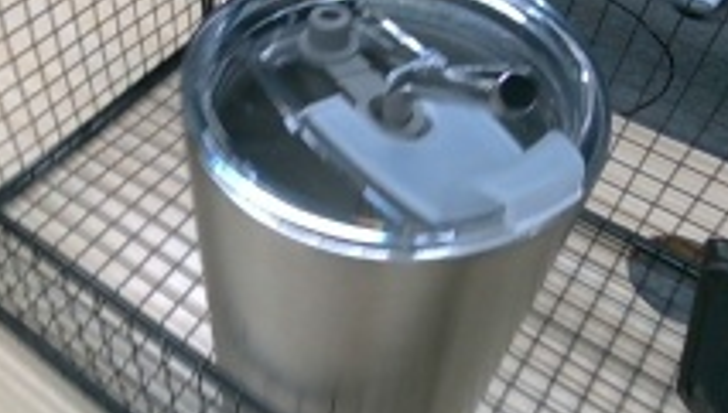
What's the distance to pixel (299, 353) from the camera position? Approx. 16.8 cm
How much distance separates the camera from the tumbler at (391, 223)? Approx. 13.8 cm
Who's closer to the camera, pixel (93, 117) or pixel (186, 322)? Pixel (186, 322)
